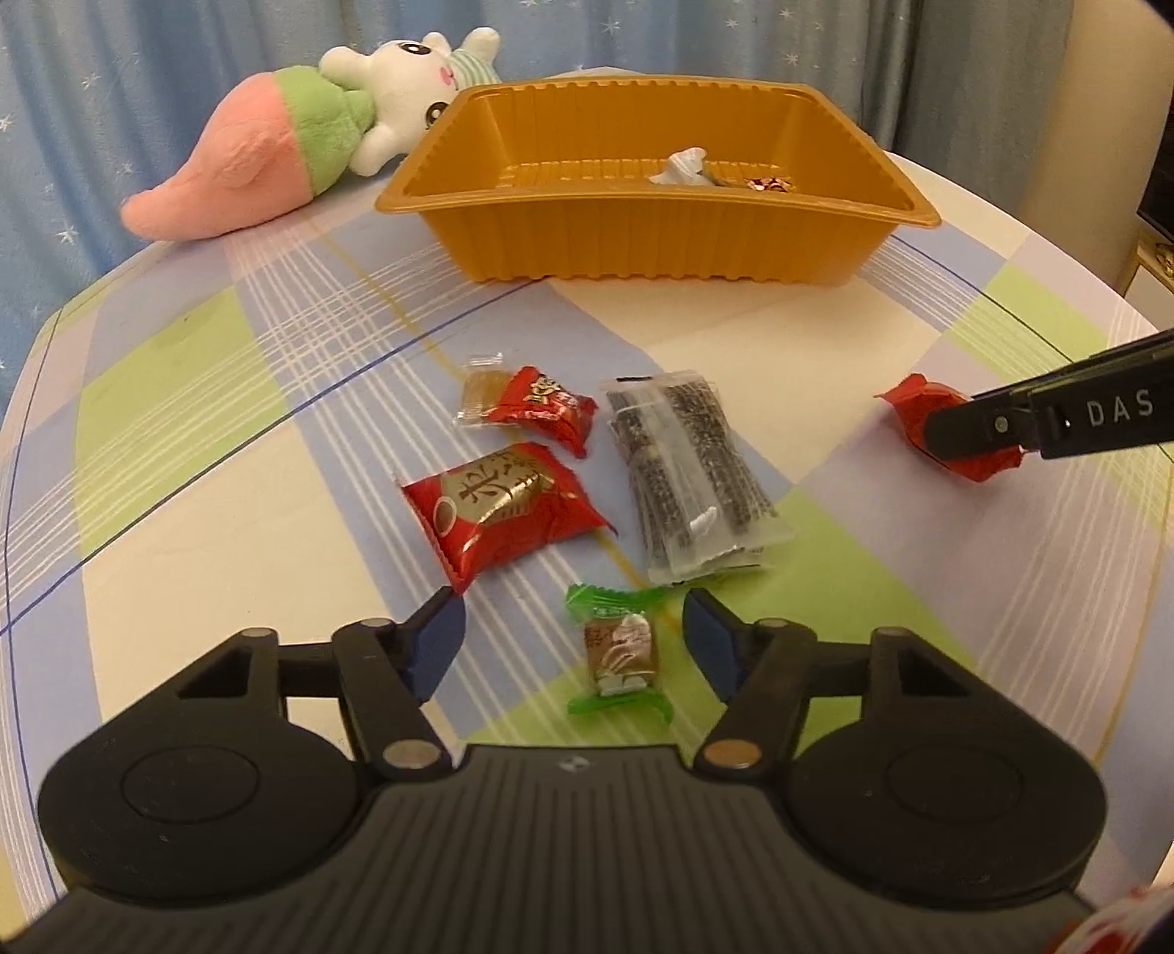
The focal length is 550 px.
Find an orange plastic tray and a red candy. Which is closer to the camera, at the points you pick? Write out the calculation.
Orange plastic tray: pixel (556, 200), depth ≈ 22.3 cm
Red candy: pixel (511, 501), depth ≈ 16.9 cm
Depths: 16.9 < 22.3
Closer: red candy
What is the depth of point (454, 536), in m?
0.162
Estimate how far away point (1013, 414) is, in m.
0.134
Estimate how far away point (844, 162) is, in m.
0.276
